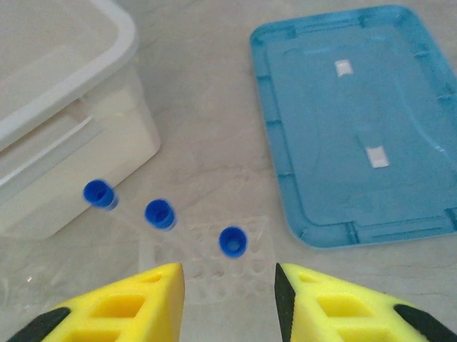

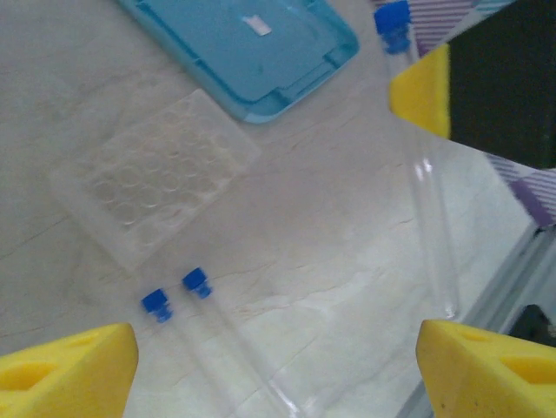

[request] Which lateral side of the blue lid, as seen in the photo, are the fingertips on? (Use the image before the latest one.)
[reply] right
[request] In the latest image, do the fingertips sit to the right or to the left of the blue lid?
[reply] right
